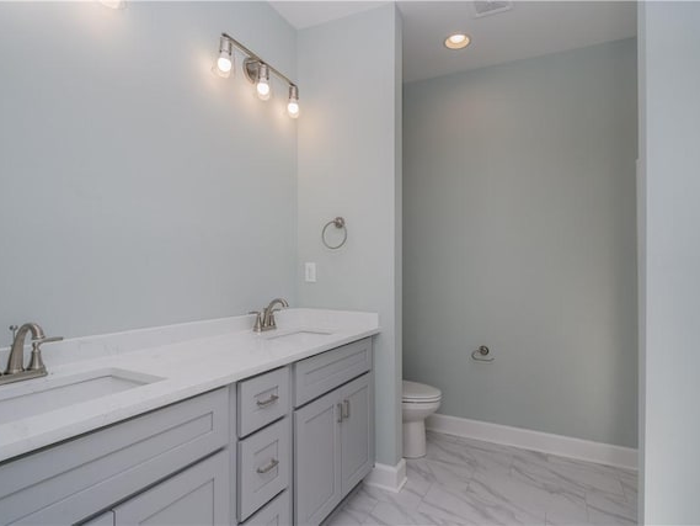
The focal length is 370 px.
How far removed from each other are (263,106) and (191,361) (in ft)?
4.71

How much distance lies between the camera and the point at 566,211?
7.84 ft

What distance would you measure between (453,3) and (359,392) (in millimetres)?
2170

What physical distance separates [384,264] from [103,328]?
4.24 feet

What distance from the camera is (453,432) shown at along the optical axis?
2673 millimetres

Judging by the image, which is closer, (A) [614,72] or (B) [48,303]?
(B) [48,303]

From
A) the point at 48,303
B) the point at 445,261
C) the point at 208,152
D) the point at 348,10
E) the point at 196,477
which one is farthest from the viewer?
the point at 445,261

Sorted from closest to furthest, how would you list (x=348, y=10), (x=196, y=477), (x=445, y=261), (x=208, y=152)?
(x=196, y=477)
(x=208, y=152)
(x=348, y=10)
(x=445, y=261)

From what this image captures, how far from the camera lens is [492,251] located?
2.60 m

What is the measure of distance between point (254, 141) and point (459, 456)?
7.51 feet

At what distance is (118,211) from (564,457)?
9.26ft

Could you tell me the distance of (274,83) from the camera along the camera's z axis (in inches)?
84.5

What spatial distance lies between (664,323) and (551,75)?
6.30 feet

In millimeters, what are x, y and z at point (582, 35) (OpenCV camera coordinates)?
(1464, -1429, 2232)

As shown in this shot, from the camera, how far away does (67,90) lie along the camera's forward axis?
1256 mm

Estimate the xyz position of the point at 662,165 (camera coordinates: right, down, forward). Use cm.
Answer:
(115, -36, 129)

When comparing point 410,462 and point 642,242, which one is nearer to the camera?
point 642,242

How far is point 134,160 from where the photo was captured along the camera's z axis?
1.45 meters

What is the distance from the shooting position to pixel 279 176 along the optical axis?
7.17ft

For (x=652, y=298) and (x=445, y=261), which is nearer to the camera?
(x=652, y=298)

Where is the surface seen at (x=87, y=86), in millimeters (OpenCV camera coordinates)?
(-900, -606, 1311)

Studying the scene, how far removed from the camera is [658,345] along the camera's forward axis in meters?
1.29

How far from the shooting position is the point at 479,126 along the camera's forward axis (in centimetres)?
265
